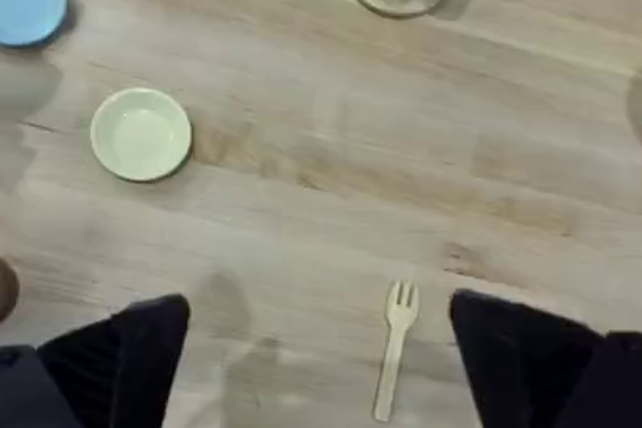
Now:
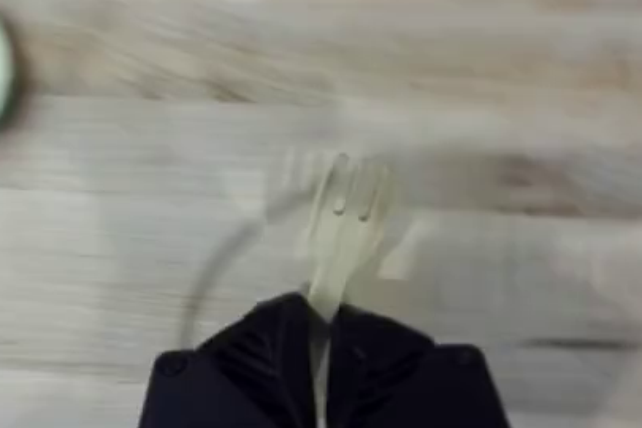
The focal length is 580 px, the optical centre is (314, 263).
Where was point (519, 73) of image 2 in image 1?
[460, 202]
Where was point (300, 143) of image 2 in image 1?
[343, 216]
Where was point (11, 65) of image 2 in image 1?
[188, 144]
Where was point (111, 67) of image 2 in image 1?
[245, 157]
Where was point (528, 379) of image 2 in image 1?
[453, 367]
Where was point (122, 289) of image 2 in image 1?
[226, 280]
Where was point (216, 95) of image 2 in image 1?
[301, 183]
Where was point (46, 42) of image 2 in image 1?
[211, 136]
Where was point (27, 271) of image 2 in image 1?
[169, 260]
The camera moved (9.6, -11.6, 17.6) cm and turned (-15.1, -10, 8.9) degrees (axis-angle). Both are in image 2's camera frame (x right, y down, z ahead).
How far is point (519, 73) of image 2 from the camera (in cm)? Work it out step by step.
Same point in image 1: (460, 202)
Lens distortion: small
Corrected for the turn = (460, 202) rotated by (15.1, 10, -8.9) degrees = (564, -5)
Disparity in y = -5 - 73 = -78 px
Pixels from centre = -5 - 263 = -268 px
Depth = (focal length * move down - pixels from centre * move ahead) / disparity = (580 * (-11.6) - (-268) * 17.6) / (-78) = (-6728 - (-4716.8)) / (-78) = -2011.2 / (-78) = 25.8 cm
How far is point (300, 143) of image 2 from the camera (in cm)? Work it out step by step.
Same point in image 1: (343, 216)
Lens distortion: small
Corrected for the turn = (343, 216) rotated by (15.1, 10, -8.9) degrees = (431, 39)
Disparity in x = 431 - 300 = 131 px
Pixels from centre = 431 - 314 = 117 px
Depth = (focal length * move right - pixels from centre * move ahead) / disparity = (580 * 9.6 - 117 * 17.6) / 131 = (5568 - 2059.2) / 131 = 3508.8 / 131 = 26.8 cm
